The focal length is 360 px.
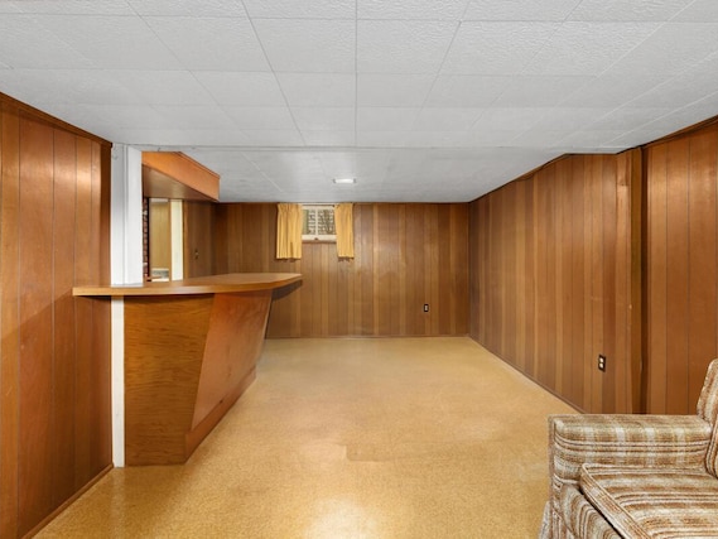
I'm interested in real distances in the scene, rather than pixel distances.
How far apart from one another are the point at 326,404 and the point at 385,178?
2.35m

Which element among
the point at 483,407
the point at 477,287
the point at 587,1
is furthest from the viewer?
the point at 477,287

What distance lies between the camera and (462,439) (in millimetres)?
2552

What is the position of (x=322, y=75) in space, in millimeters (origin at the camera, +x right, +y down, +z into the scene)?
(-153, -819, 1530)

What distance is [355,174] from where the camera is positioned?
12.2 feet

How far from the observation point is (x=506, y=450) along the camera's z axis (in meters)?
2.41

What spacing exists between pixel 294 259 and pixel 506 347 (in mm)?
3299

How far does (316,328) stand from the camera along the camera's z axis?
5762 mm

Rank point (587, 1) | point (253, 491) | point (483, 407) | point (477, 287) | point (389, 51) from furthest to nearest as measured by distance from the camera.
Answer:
1. point (477, 287)
2. point (483, 407)
3. point (253, 491)
4. point (389, 51)
5. point (587, 1)

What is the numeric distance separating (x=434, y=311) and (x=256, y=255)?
2963 mm

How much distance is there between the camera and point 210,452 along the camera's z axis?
7.94 feet

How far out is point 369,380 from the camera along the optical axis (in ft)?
12.5

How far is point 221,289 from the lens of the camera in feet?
6.83

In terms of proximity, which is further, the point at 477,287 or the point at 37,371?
the point at 477,287

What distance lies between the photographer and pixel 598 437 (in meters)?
1.42

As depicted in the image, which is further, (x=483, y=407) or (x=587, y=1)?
(x=483, y=407)

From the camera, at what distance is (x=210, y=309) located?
7.14ft

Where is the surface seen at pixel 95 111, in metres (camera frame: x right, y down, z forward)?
(-1.34, -0.80, 1.86)

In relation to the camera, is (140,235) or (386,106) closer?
(386,106)

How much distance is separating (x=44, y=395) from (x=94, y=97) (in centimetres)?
147

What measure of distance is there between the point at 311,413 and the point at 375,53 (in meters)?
2.64

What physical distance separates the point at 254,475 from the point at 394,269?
4.02 metres

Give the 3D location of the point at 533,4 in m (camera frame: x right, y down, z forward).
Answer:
(0.53, -0.81, 1.11)
